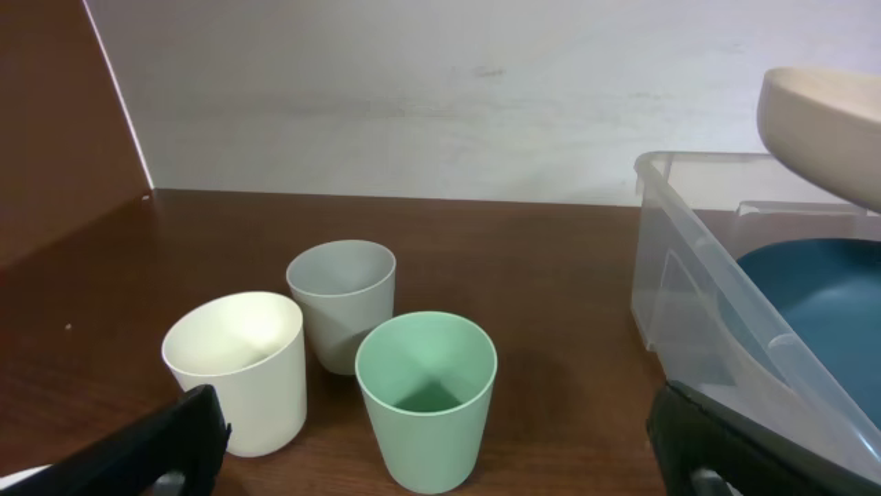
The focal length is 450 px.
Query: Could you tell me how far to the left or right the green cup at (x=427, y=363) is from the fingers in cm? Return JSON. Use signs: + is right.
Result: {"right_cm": -0.9}
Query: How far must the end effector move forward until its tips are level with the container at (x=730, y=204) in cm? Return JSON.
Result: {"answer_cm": 27.6}
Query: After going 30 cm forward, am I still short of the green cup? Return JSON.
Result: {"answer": false}
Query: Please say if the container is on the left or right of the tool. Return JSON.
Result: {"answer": "right"}
